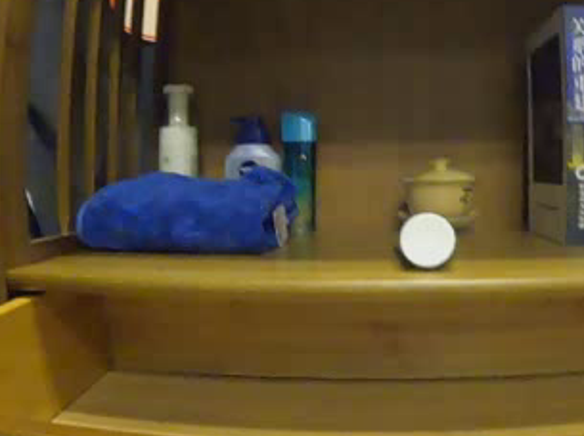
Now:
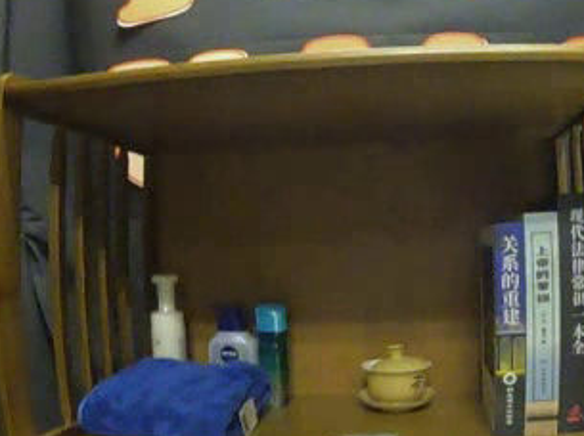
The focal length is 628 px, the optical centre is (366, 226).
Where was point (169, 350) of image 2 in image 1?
[179, 167]
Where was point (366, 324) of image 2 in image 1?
[399, 144]
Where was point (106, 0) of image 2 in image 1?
out of view
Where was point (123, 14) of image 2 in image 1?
out of view
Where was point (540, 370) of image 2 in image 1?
out of view
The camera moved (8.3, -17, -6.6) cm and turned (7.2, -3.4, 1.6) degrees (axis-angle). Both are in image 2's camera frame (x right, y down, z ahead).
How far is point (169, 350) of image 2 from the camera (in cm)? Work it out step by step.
Same point in image 1: (179, 167)
Lens distortion: too large to triangulate
Estimated depth: about 80.3 cm
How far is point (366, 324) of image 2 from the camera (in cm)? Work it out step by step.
Same point in image 1: (399, 144)
Lens distortion: too large to triangulate
Estimated depth: about 83.4 cm
